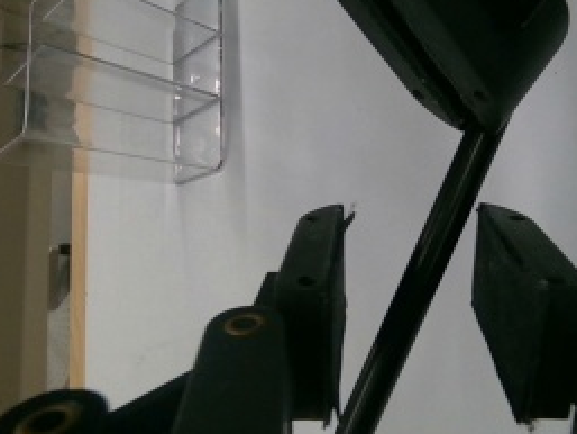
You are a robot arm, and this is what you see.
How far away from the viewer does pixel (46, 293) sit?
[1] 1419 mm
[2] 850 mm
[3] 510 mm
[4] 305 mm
1
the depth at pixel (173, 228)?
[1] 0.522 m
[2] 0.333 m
2
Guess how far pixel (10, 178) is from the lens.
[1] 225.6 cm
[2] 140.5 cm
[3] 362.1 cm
2
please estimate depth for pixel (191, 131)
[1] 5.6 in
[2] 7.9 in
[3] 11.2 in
3
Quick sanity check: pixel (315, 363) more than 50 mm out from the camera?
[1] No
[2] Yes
2
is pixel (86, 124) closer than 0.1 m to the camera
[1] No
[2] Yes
1
